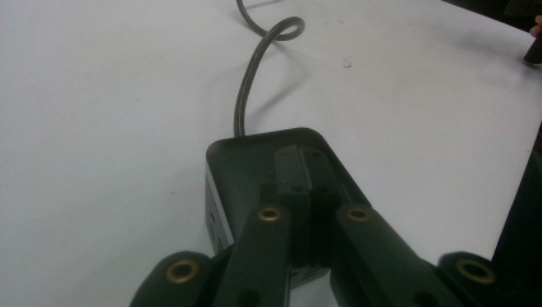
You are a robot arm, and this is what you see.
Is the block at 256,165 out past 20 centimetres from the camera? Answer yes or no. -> no
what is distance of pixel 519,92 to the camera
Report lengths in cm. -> 35.0 centimetres or so.
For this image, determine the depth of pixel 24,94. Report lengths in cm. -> About 20.3 centimetres.
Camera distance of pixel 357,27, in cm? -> About 39.9 centimetres.
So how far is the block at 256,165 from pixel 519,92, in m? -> Somewhere around 0.415 metres.
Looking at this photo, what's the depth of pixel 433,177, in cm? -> I'd say 21.9 centimetres.
